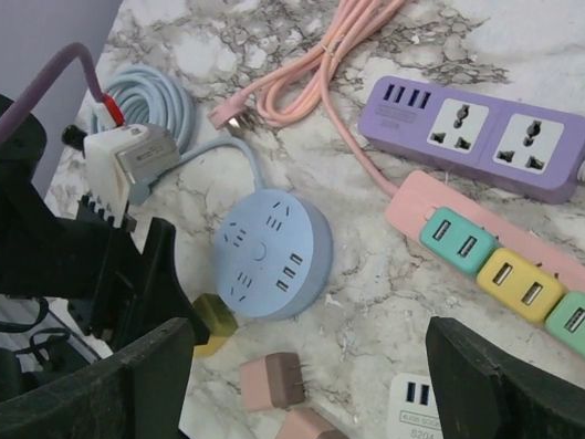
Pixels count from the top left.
Based on the photo, which is farther from the gripper's fingertips: the pink strip seen at (425, 194) or the teal plug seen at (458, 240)?
pink strip
If the gripper travels 2 cm the way it's pointing, do its fingertips stop short of the point level with the white power strip seen at (416, 436)? (Y/N)
Y
Which way, up or down in the image, would the pink strip seen at (425, 194) have to slide to end up at the white power strip seen at (416, 436)?
down
Horizontally, is the gripper on the left of the white power strip seen at (416, 436)? (Y/N)
Y
